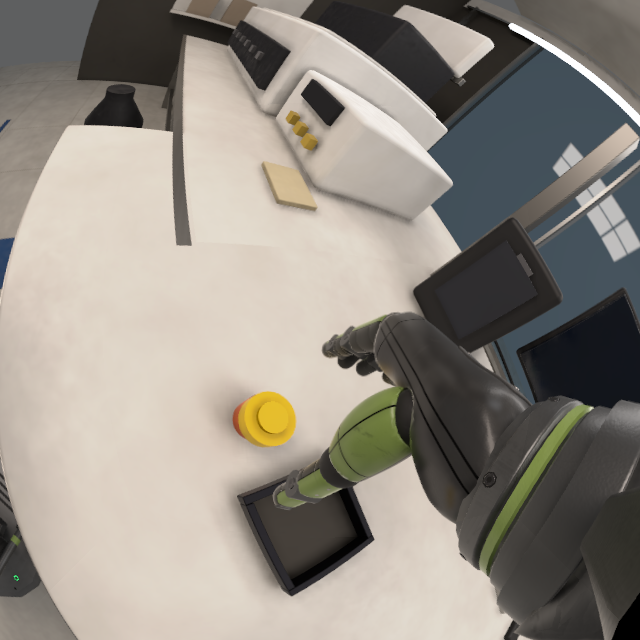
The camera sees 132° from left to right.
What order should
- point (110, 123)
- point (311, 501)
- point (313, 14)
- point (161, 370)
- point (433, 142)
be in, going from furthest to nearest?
point (313, 14)
point (433, 142)
point (110, 123)
point (161, 370)
point (311, 501)

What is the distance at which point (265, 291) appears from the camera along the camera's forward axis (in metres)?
0.510

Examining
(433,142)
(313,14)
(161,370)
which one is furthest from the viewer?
(313,14)

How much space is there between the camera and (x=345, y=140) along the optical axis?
0.673m

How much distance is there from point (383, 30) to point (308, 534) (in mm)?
1960

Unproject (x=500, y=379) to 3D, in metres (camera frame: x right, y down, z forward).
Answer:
(0.059, 0.020, 0.076)

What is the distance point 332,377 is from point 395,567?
40.7 centimetres

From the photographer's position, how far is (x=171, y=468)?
28.3cm

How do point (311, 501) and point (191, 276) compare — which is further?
point (191, 276)

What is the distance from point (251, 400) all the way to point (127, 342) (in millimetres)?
198

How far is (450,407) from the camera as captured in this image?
7.3cm

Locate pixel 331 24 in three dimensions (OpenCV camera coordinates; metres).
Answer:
(0.078, -2.009, 1.108)

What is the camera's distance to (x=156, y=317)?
365mm

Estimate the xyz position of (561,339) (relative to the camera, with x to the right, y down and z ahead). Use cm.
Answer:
(71.4, 5.8, 59.9)

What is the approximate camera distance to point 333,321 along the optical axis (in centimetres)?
57.5

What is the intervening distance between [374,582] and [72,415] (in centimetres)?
54.2

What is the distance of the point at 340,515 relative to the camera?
366 mm

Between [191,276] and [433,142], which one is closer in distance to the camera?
[191,276]

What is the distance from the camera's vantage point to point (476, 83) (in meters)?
1.920

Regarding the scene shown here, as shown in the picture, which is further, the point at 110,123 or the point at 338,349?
the point at 110,123

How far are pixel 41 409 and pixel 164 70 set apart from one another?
345.7 cm

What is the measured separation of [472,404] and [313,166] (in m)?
0.881

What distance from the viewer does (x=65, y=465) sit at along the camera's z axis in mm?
199
